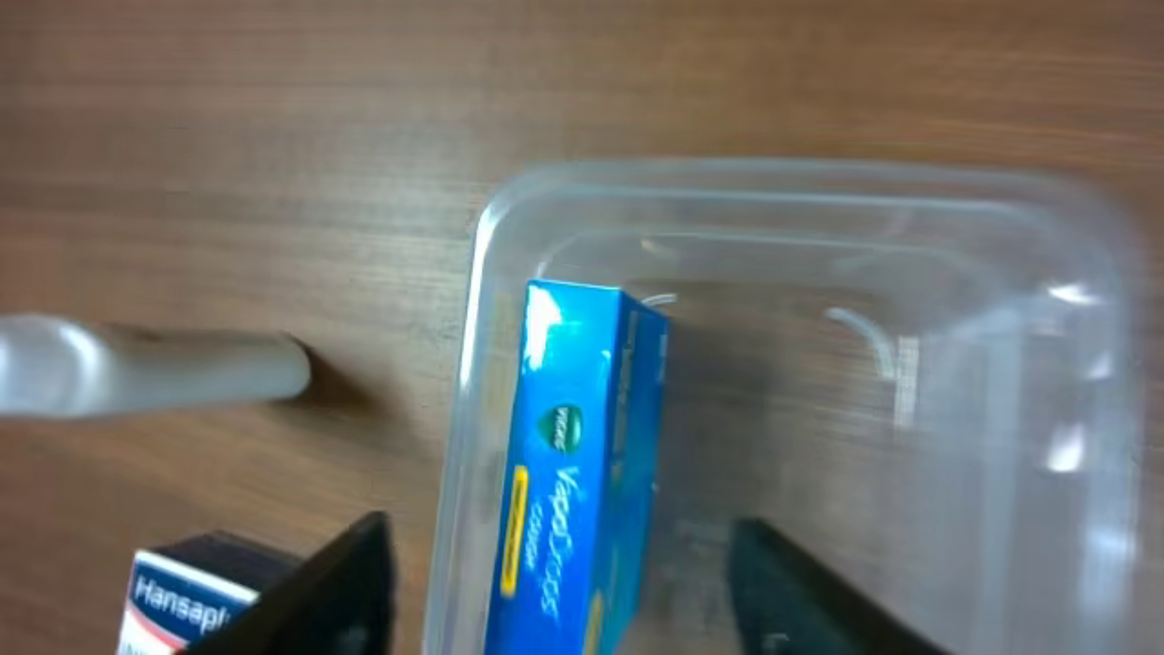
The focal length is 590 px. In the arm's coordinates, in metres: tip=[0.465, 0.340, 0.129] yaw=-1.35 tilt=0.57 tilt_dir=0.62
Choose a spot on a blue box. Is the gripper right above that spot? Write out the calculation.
Blue box: at (584, 433)
Going straight down, the gripper lands at: (654, 458)
Offset right in the image: about -0.010 m
Offset up in the image: about 0.012 m
Image right, in the arm's axes = (cos(yaw), sin(yaw)) = (cos(-1.35), sin(-1.35)) = (0.219, -0.976)
Image up, in the arm's axes = (-sin(yaw), cos(yaw)) = (0.976, 0.219)
Move = offset right * image right + offset up * image up = -0.010 * (0.219, -0.976) + 0.012 * (0.976, 0.219) = (0.010, 0.012) m
Target = tip + move = (0.465, 0.340) + (0.010, 0.012) = (0.475, 0.352) m
Length of the move = sqrt(0.010^2 + 0.012^2) = 0.016 m
Lined up (within 0.02 m)? 0.016 < 0.02, so yes
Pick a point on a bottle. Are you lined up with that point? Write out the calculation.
Bottle: at (82, 370)
Going straight down, the gripper lands at: (654, 458)
Offset right in the image: about -0.164 m
Offset up in the image: about 0.028 m
Image right, in the arm's axes = (cos(yaw), sin(yaw)) = (cos(-1.35), sin(-1.35)) = (0.219, -0.976)
Image up, in the arm's axes = (-sin(yaw), cos(yaw)) = (0.976, 0.219)
Move = offset right * image right + offset up * image up = -0.164 * (0.219, -0.976) + 0.028 * (0.976, 0.219) = (-0.009, 0.166) m
Target = tip + move = (0.465, 0.340) + (-0.009, 0.166) = (0.456, 0.506) m
Length of the move = sqrt((-0.009)^2 + 0.166^2) = 0.166 m
Lined up (within 0.02 m)? 0.166 >= 0.02, so no
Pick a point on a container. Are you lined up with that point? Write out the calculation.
Container: at (903, 403)
Going straight down, the gripper lands at: (654, 458)
Offset right in the image: about 0.084 m
Offset up in the image: about 0.019 m
Image right, in the arm's axes = (cos(yaw), sin(yaw)) = (cos(-1.35), sin(-1.35)) = (0.219, -0.976)
Image up, in the arm's axes = (-sin(yaw), cos(yaw)) = (0.976, 0.219)
Move = offset right * image right + offset up * image up = 0.084 * (0.219, -0.976) + 0.019 * (0.976, 0.219) = (0.037, -0.078) m
Target = tip + move = (0.465, 0.340) + (0.037, -0.078) = (0.502, 0.262) m
Length of the move = sqrt(0.037^2 + (-0.078)^2) = 0.086 m
Lined up (within 0.02 m)? 0.086 >= 0.02, so no
